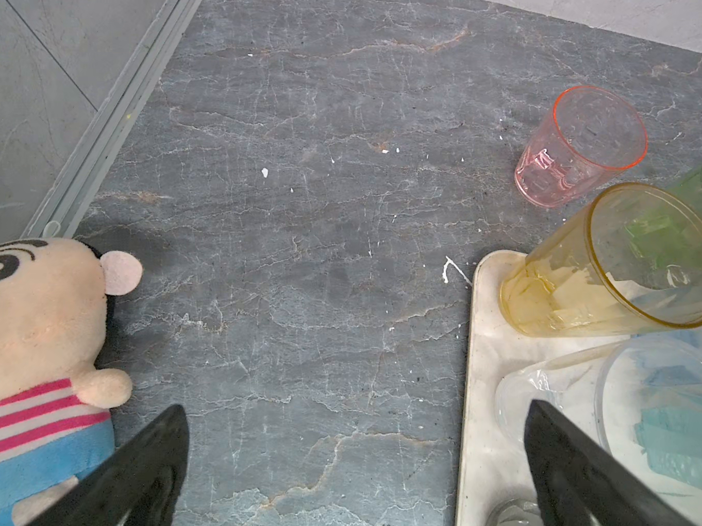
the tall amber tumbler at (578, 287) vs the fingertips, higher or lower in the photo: higher
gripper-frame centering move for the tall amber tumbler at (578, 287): right by 13.3cm / down by 3.5cm
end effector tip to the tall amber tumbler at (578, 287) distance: 17.7cm
